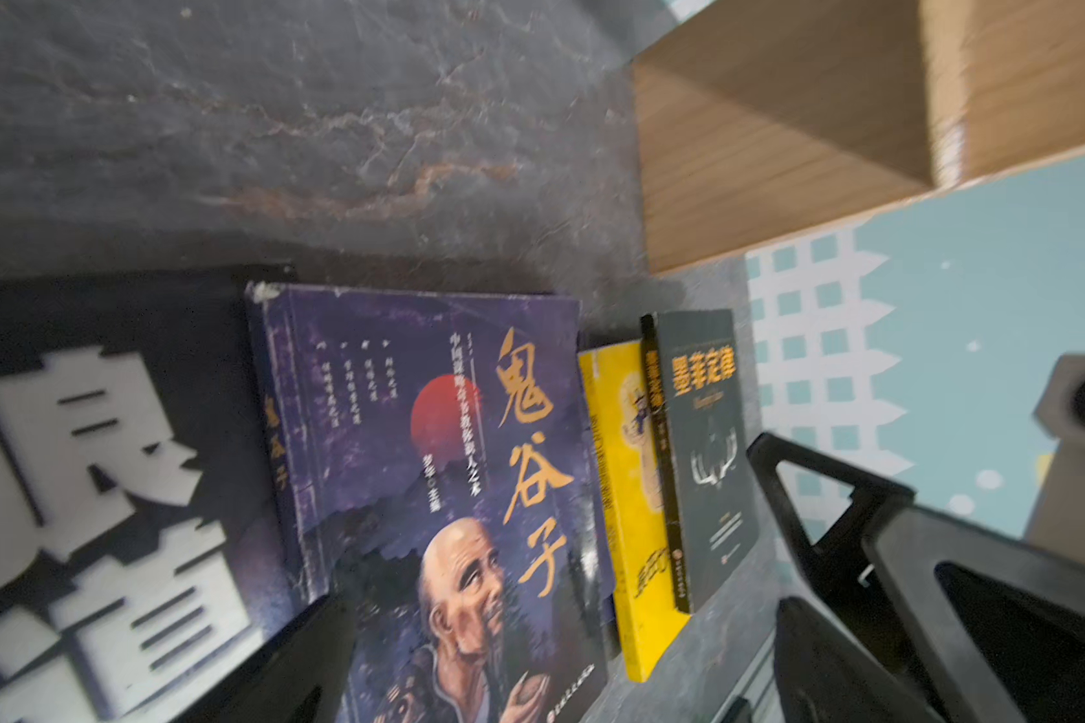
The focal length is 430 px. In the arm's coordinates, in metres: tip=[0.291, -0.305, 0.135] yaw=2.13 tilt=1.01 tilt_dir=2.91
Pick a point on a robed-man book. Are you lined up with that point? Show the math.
Robed-man book: pixel (440, 469)
Where the gripper would land if lowered straight down: (367, 564)
Error right in the picture ≈ 0.032 m
Error up in the picture ≈ 0.030 m
Picture right, in the arm's axes = (cos(yaw), sin(yaw)) = (cos(2.13), sin(2.13)) = (-0.531, 0.848)
Picture up, in the arm's axes = (-sin(yaw), cos(yaw)) = (-0.848, -0.531)
Move = error right × picture right + error up × picture up = 0.032 × (-0.531, 0.848) + 0.030 × (-0.848, -0.531) = (-0.042, 0.011) m
Goal = tip + move = (0.291, -0.305) + (-0.042, 0.011) = (0.249, -0.294) m
Distance to move = √((-0.042)² + 0.011²) = 0.043 m
Lined up (within 0.02 m)? 0.043 ≥ 0.02, so no
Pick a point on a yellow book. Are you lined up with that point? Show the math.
Yellow book: pixel (628, 510)
Where the gripper would land if lowered straight down: (367, 564)
Error right in the picture ≈ 0.187 m
Error up in the picture ≈ 0.001 m
Picture right, in the arm's axes = (cos(yaw), sin(yaw)) = (cos(2.13), sin(2.13)) = (-0.531, 0.848)
Picture up, in the arm's axes = (-sin(yaw), cos(yaw)) = (-0.848, -0.531)
Move = error right × picture right + error up × picture up = 0.187 × (-0.531, 0.848) + 0.001 × (-0.848, -0.531) = (-0.100, 0.158) m
Goal = tip + move = (0.291, -0.305) + (-0.100, 0.158) = (0.191, -0.147) m
Distance to move = √((-0.100)² + 0.158²) = 0.187 m
Lined up (within 0.02 m)? 0.187 ≥ 0.02, so no
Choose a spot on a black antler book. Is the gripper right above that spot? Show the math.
Black antler book: pixel (709, 458)
Where the gripper would land if lowered straight down: (367, 564)
Error right in the picture ≈ 0.283 m
Error up in the picture ≈ 0.033 m
Picture right, in the arm's axes = (cos(yaw), sin(yaw)) = (cos(2.13), sin(2.13)) = (-0.531, 0.848)
Picture up, in the arm's axes = (-sin(yaw), cos(yaw)) = (-0.848, -0.531)
Move = error right × picture right + error up × picture up = 0.283 × (-0.531, 0.848) + 0.033 × (-0.848, -0.531) = (-0.178, 0.222) m
Goal = tip + move = (0.291, -0.305) + (-0.178, 0.222) = (0.113, -0.083) m
Distance to move = √((-0.178)² + 0.222²) = 0.285 m
Lined up (within 0.02 m)? 0.285 ≥ 0.02, so no
